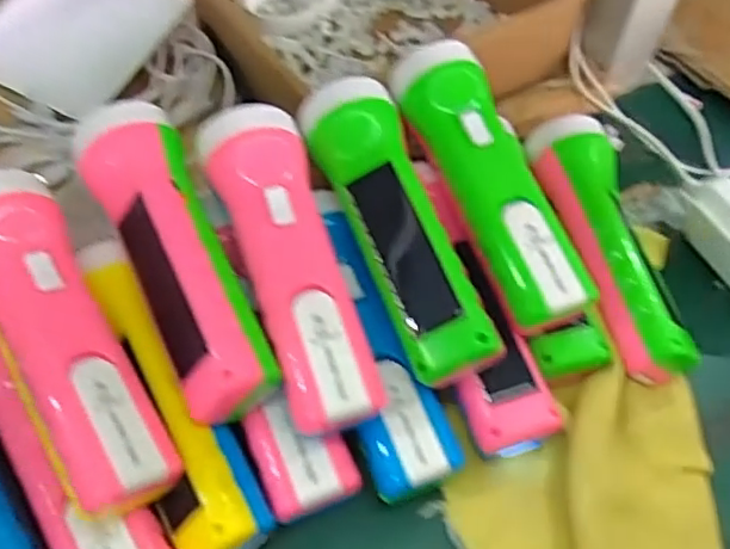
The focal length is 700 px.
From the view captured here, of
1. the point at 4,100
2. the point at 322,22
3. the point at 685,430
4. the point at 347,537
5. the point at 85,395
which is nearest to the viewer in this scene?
the point at 85,395

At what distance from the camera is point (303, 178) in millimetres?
348

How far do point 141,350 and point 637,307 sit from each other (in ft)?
0.82

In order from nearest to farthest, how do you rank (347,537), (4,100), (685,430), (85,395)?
(85,395), (347,537), (685,430), (4,100)

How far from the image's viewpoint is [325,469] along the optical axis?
31.2 centimetres

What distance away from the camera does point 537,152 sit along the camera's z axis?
419 mm

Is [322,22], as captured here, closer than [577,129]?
No

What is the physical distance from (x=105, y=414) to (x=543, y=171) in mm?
279

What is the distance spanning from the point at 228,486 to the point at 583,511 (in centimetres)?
16.5

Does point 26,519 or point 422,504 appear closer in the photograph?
point 26,519

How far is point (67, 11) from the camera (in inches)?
19.88

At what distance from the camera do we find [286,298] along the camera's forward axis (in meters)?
0.32

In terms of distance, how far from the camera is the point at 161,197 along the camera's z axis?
330 millimetres

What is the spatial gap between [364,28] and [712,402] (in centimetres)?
35.7

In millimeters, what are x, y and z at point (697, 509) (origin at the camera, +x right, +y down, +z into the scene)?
(161, 113, 337)

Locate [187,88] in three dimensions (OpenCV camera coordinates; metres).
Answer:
(-0.121, -0.126, 0.475)

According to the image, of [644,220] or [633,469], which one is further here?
[644,220]

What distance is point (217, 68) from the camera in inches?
18.21

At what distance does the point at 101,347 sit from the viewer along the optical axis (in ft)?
0.99

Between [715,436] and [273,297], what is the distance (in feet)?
0.85

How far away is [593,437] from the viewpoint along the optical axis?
1.127ft

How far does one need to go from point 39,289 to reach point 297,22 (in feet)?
0.97

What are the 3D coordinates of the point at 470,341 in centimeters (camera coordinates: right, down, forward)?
(4.8, 3.1, 31.6)
